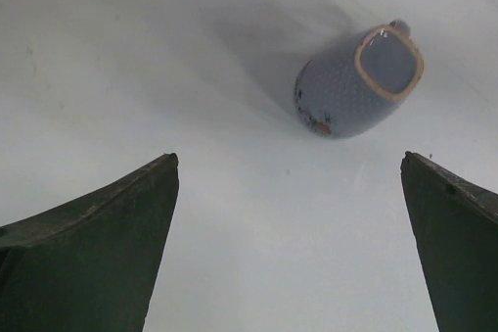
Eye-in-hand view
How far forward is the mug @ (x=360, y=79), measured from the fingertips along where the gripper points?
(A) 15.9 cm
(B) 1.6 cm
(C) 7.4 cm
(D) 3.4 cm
C
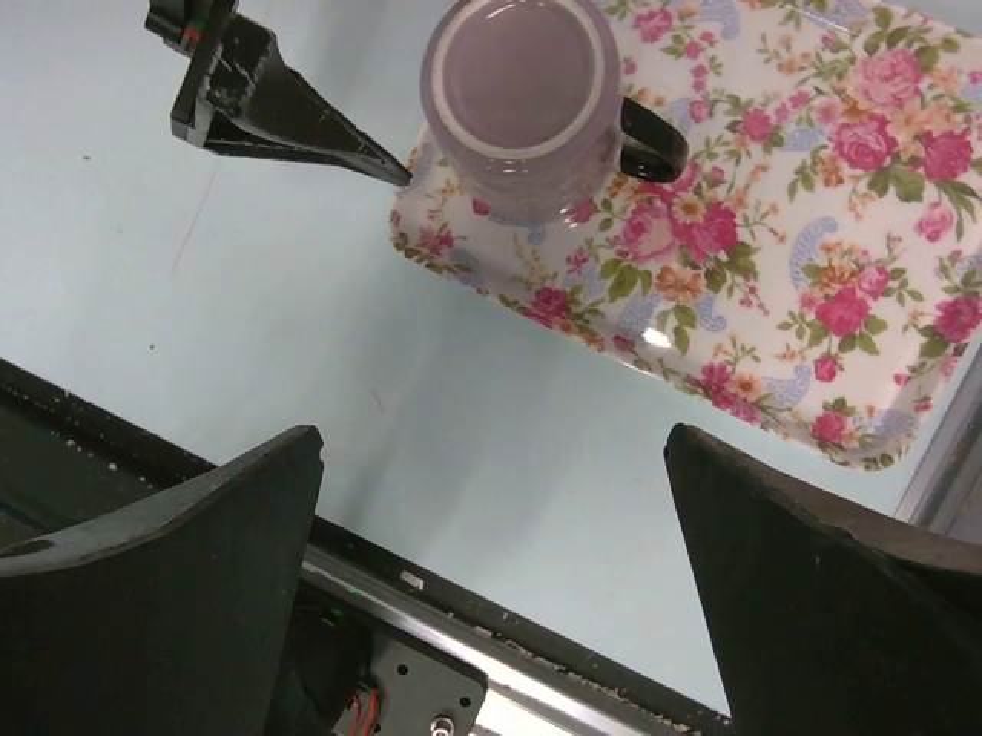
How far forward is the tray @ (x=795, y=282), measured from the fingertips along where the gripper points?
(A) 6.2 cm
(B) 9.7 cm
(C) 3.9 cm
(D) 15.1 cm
D
